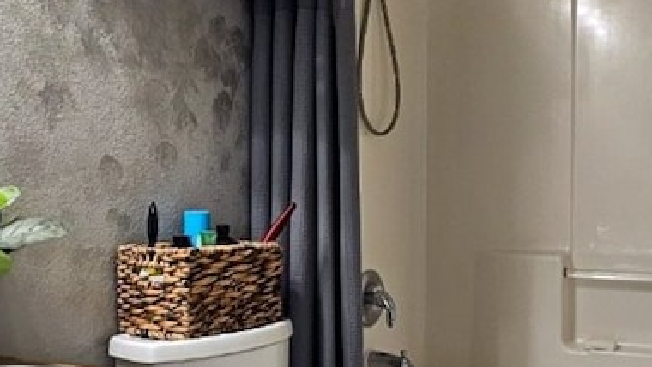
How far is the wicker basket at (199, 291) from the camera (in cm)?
153.1
